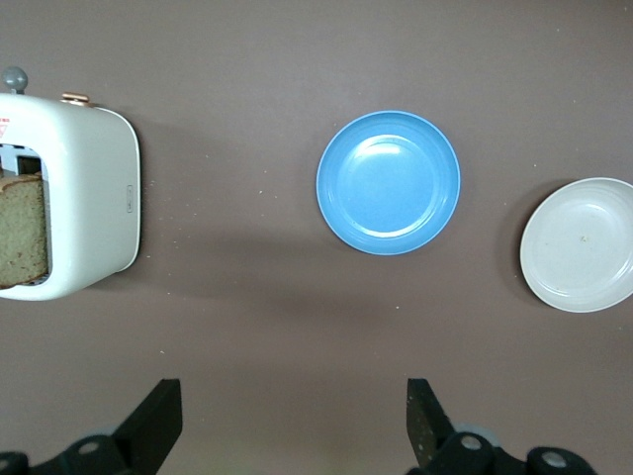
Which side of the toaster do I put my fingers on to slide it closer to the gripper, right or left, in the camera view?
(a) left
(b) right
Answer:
(a)
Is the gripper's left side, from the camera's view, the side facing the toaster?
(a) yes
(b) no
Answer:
(a)
